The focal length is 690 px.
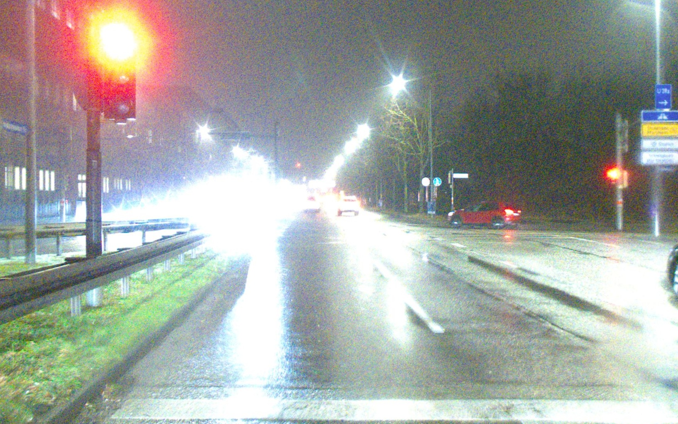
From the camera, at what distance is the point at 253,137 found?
45.4 metres

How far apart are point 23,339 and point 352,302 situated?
17.3ft

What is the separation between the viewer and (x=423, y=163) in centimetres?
5302

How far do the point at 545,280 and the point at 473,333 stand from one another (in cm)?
599

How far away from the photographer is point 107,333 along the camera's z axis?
6.71 meters

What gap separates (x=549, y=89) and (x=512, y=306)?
62413 millimetres

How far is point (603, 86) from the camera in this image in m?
52.9

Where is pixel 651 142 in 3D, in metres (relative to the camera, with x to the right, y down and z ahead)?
(11.86, -2.50, 26.02)

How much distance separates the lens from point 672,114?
85.2 ft

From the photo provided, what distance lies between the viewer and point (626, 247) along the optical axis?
21157mm

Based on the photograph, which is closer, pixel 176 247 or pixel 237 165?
pixel 176 247

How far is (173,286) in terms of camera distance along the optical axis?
10.2 m

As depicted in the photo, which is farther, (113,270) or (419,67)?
(419,67)

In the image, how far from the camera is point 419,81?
58.2 m

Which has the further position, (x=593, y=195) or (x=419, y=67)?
(x=419, y=67)

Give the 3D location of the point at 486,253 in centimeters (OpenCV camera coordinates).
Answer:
(411, 111, 1911)

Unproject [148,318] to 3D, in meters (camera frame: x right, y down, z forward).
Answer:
(-2.16, 1.15, 7.79)

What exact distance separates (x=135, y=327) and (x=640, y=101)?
23737mm

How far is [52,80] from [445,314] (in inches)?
2389

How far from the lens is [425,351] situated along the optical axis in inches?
283

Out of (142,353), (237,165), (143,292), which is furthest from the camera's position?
(237,165)

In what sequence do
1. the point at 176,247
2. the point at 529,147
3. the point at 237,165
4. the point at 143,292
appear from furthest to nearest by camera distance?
the point at 529,147 → the point at 237,165 → the point at 176,247 → the point at 143,292

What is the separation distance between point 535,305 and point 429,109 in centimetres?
4516
